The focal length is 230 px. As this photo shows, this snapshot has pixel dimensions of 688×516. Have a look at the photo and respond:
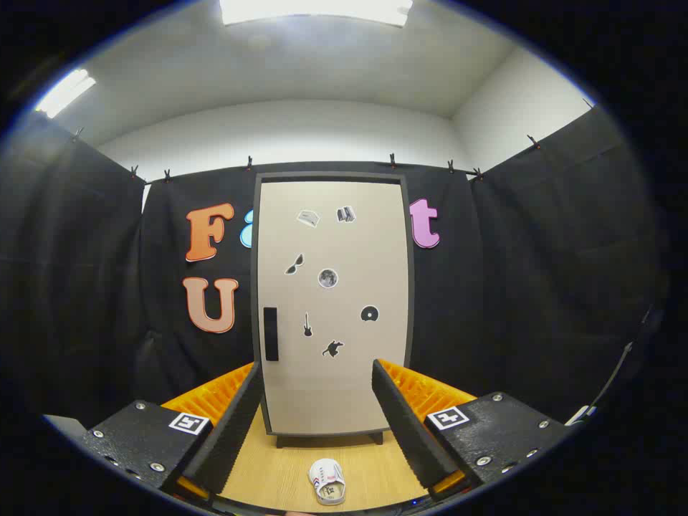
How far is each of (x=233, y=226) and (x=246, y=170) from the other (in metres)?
0.37

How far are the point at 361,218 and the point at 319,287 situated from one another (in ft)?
0.67

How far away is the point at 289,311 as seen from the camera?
0.49 meters

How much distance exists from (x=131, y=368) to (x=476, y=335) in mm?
1806

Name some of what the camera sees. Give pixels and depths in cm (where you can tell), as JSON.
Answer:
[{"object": "tall beige shoe cabinet", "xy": [332, 308], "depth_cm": 50.2}, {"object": "wooden floor", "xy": [268, 474]}, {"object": "dark vertical handle", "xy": [271, 333], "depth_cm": 46.0}, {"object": "small white shoe", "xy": [328, 481]}]

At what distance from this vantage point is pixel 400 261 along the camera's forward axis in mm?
536

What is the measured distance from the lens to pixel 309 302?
0.50 m

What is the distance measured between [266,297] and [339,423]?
440mm

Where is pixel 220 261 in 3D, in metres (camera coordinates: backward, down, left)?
(-0.984, 0.013, 0.571)

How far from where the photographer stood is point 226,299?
945 millimetres

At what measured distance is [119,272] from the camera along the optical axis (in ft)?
2.39

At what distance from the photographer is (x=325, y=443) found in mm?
514

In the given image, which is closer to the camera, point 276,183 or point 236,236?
point 276,183

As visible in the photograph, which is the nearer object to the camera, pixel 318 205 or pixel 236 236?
pixel 318 205

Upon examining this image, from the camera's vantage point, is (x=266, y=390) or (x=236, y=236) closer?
(x=266, y=390)

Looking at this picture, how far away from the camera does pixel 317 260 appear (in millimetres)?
511

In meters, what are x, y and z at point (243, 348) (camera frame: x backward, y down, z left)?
(-0.930, 0.477, 0.453)

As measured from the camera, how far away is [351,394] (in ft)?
1.60
